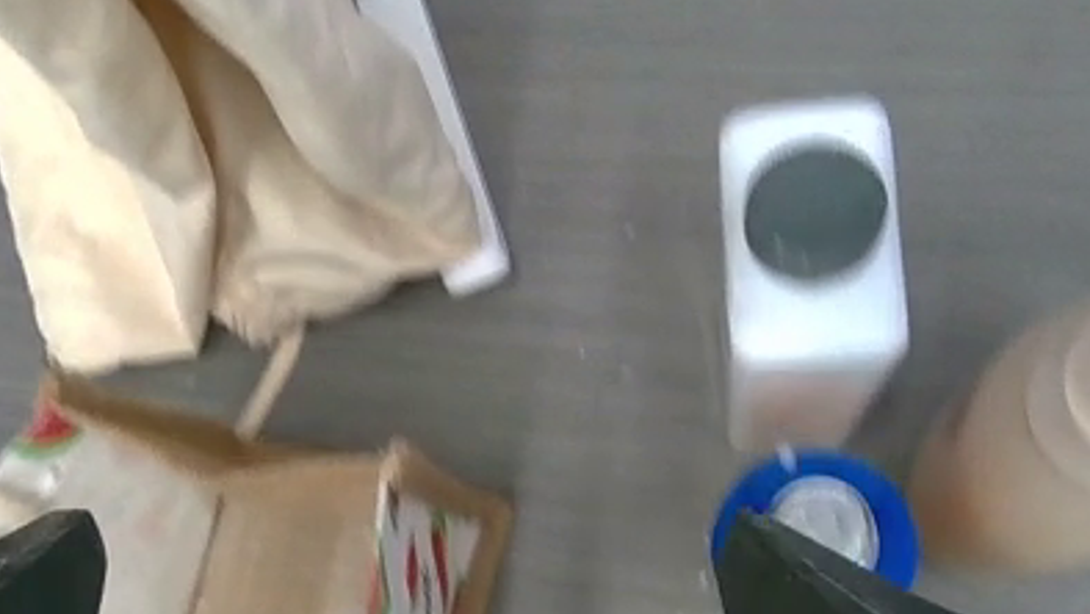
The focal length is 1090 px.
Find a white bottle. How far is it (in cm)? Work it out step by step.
Position in the image: (809, 183)
Opposite edges: (729, 277), (904, 272)
Span in the image = sqrt((904 - 729)^2 + (277 - 272)^2) = 175 px
Actual span: about 4.5 cm
Depth = focal length * actual span / span in the image = 1090 * 4.5 / 175 = 28.0 cm
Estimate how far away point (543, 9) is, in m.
0.505
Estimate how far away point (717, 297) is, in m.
0.456
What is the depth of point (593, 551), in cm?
44.9
